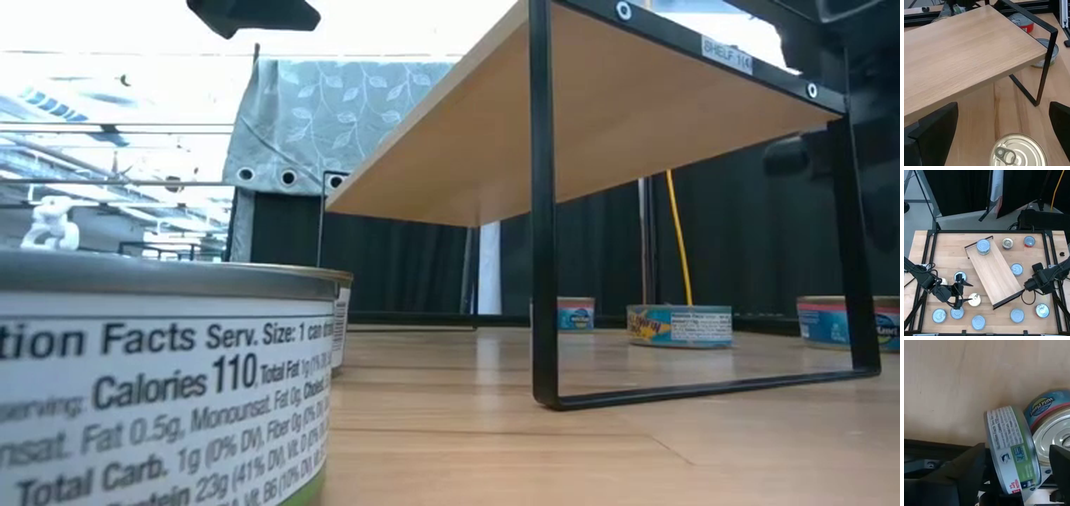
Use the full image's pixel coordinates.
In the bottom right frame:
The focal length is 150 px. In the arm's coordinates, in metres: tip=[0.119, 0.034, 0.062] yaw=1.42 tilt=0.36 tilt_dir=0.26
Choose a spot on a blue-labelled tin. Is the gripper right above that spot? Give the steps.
Blue-labelled tin: at (1068, 425)
Going straight down, the gripper lands at: (1019, 446)
Error right in the picture ≈ 0.057 m
Error up in the picture ≈ -0.012 m (measured parallel to the ground, though from here the point appears above the landing spot)
Picture right, in the arm's axes = (cos(yaw), sin(yaw)) = (cos(1.42), sin(1.42)) = (0.150, 0.989)
Picture up, in the arm's axes = (-sin(yaw), cos(yaw)) = (-0.989, 0.150)
Move = error right * picture right + error up * picture up = 0.057 * (0.150, 0.989) + (-0.012) * (-0.989, 0.150) = (0.020, 0.055) m
Goal = tip + move = (0.119, 0.034) + (0.020, 0.055) = (0.139, 0.089) m
Distance to move = sqrt(0.020^2 + 0.055^2) = 0.059 m
Lined up (within 0.02 m)? 0.059 >= 0.02, so no
